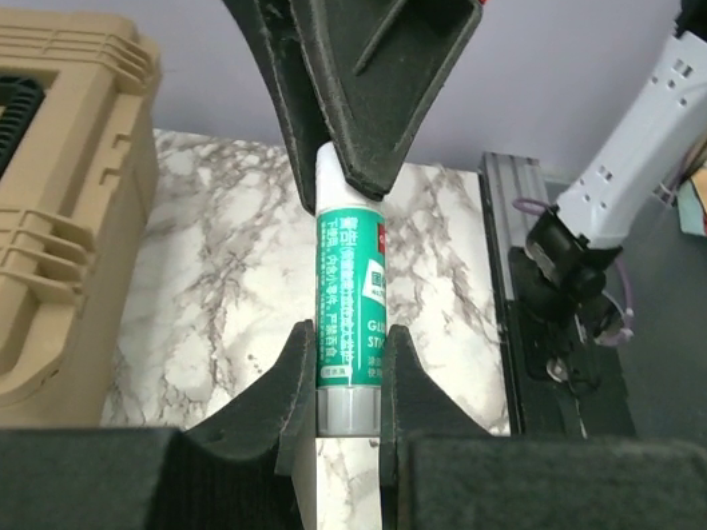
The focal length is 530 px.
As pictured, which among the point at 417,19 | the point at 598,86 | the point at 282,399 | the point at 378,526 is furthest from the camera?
the point at 598,86

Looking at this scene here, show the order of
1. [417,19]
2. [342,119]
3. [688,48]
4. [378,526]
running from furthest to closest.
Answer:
[378,526], [688,48], [417,19], [342,119]

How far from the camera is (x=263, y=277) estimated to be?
0.631m

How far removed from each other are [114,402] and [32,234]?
0.218 metres

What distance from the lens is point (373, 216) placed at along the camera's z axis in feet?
0.470

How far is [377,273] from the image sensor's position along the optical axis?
139 mm

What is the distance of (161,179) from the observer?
0.728 meters

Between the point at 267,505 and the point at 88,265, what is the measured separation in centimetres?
37.1

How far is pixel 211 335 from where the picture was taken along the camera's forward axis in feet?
1.871

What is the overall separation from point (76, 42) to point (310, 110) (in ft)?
1.535

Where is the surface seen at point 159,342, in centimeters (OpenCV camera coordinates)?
(-20.2, 8.1, 55.8)

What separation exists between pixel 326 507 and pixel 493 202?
48.7 centimetres

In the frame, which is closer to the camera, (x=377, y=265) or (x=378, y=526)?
(x=377, y=265)

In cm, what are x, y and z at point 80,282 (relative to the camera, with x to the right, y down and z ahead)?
(-18.6, 1.2, 36.7)

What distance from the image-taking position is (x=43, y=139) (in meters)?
0.415

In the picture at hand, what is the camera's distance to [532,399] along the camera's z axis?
54.9 cm

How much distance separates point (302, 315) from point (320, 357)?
1.558 ft

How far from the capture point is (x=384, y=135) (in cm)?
14.6

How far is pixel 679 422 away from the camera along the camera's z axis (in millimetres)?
547

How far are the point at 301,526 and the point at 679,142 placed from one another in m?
0.471

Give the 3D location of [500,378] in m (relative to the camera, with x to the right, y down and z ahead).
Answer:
(0.162, 0.125, 0.567)

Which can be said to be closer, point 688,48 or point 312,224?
point 688,48

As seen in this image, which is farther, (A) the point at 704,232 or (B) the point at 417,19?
(A) the point at 704,232
